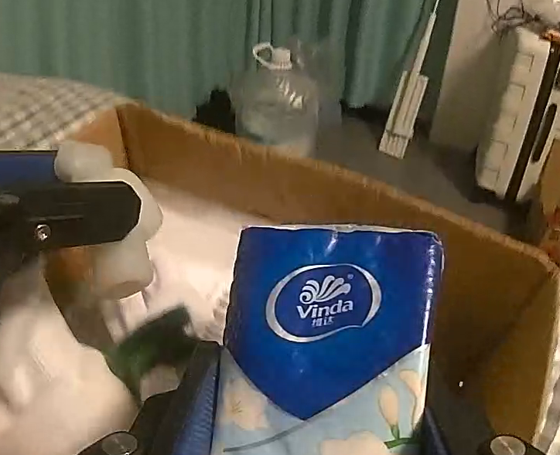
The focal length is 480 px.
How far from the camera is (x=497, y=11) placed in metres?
1.540

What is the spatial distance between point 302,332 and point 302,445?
0.079ft

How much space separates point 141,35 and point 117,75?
16.3 centimetres

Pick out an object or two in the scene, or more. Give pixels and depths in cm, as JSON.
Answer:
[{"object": "blue Vinda tissue pack", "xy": [328, 377], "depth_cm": 9.4}]

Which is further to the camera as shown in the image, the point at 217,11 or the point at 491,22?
the point at 217,11

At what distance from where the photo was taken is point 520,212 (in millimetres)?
1561

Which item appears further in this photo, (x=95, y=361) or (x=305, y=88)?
(x=305, y=88)

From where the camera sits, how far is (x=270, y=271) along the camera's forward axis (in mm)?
109

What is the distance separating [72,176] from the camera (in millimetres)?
142

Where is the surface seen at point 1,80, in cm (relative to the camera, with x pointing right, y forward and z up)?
(-38.7, 55.6, 20.2)

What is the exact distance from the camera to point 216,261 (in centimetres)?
19.3

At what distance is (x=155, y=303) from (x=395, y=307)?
0.097m

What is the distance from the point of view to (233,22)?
6.274 feet

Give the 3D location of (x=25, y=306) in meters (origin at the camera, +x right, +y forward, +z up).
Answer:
(-0.084, 0.140, -0.026)

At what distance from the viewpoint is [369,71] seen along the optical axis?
1.943 m

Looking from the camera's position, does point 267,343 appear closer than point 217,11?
Yes

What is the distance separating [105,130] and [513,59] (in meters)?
1.392

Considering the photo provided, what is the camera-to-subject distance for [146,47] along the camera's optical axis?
1486 millimetres
